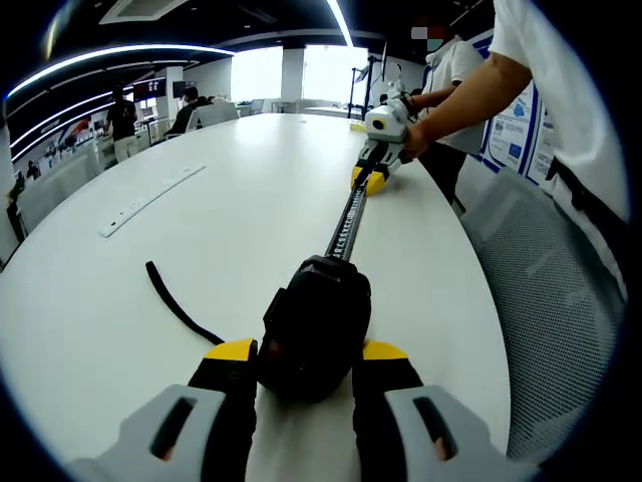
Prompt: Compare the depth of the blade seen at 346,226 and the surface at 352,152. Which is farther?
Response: the surface at 352,152

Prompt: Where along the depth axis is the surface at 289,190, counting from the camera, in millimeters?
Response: ~362 millimeters

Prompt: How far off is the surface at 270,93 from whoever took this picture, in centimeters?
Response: ~480.5 centimeters

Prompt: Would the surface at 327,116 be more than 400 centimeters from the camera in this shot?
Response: no

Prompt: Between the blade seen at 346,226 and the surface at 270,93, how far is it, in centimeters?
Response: ~636.2 centimeters

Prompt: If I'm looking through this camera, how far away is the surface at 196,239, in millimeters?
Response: ~244 millimeters

